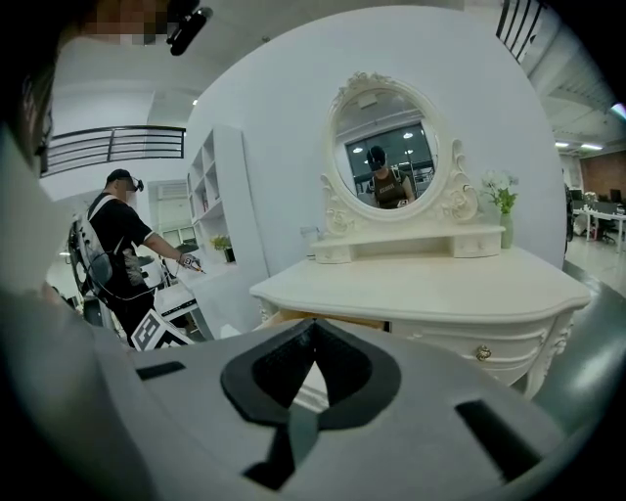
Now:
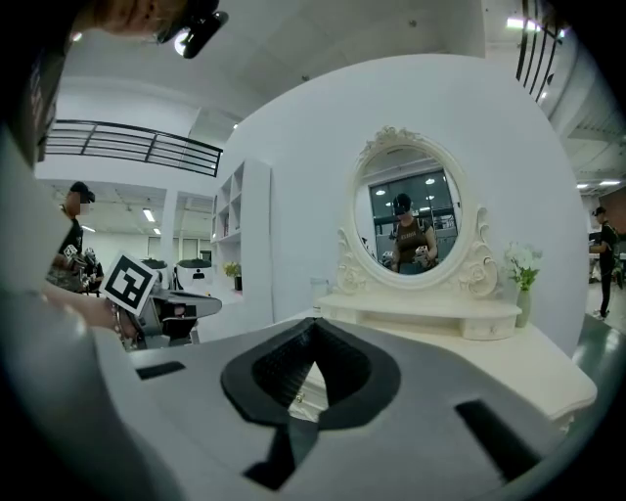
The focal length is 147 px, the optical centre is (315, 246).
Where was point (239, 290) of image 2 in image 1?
[231, 261]
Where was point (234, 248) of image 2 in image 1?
[218, 223]
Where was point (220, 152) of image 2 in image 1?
[183, 131]
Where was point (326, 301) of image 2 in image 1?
[319, 245]
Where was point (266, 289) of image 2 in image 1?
[258, 253]
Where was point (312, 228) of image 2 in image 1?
[294, 181]
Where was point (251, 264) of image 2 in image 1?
[239, 231]
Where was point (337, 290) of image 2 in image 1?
[328, 234]
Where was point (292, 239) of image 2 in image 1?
[276, 197]
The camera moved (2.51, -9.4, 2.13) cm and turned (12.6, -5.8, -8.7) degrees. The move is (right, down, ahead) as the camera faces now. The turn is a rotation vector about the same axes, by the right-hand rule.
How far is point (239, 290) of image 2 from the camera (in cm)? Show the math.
In image 1: (231, 261)
Lens distortion: too large to triangulate
Depth by eye ≈ 121.3 cm
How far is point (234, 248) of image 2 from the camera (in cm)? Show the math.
In image 1: (218, 223)
Lens distortion: too large to triangulate
Depth by eye ≈ 155.0 cm
